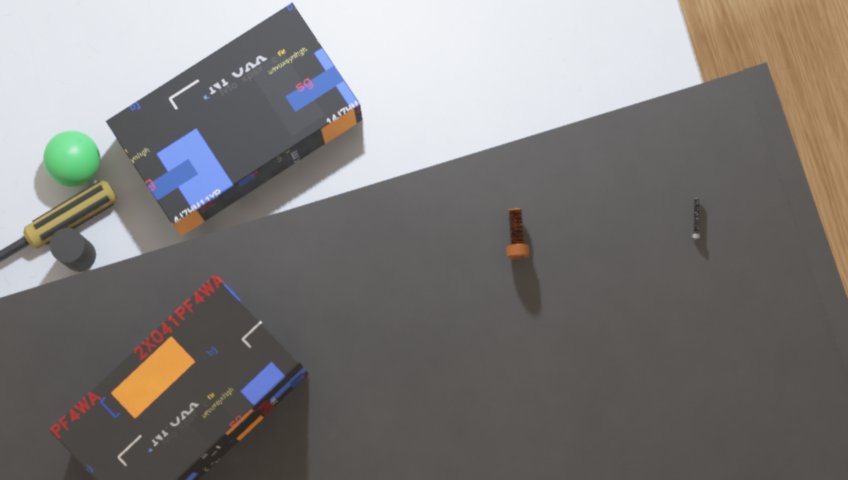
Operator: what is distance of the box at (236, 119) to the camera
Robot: I'd say 1.49 m.
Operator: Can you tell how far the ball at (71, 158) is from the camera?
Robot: The ball at (71, 158) sits about 1.50 m away.
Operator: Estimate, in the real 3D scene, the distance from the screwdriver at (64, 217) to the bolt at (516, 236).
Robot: Around 0.51 m.
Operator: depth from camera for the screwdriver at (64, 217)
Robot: 1.52 m from the camera.
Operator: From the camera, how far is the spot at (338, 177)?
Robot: The camera is 1.54 m from the spot at (338, 177).
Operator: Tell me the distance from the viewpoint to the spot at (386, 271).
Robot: Around 1.13 m.
